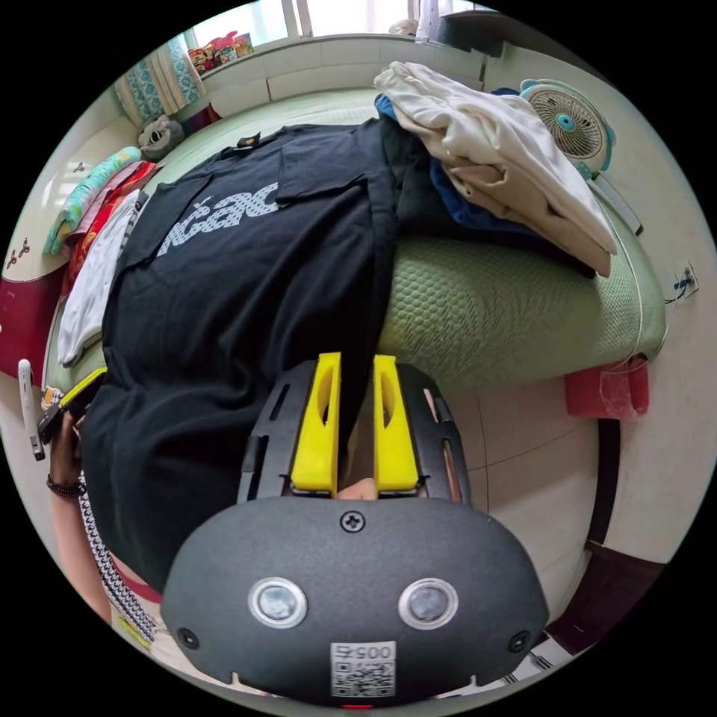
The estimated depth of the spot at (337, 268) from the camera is 150 mm.
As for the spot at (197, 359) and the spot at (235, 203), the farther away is the spot at (235, 203).
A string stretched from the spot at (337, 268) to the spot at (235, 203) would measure 209 mm.
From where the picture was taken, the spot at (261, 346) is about 157 mm away.
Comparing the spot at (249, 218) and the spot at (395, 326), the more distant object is the spot at (249, 218).
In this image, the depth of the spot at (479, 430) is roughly 553 mm.
